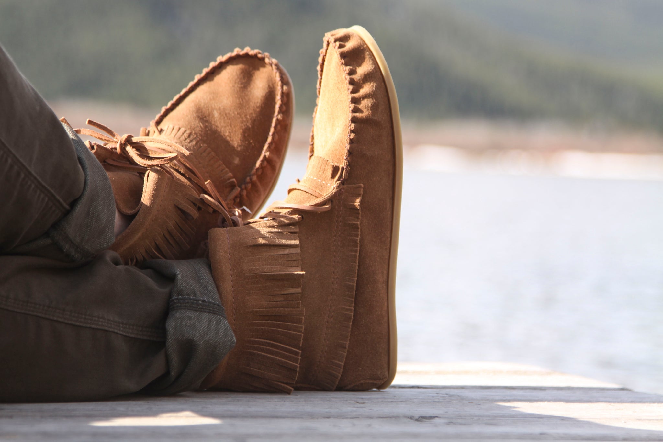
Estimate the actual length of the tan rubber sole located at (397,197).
~26.0 centimeters
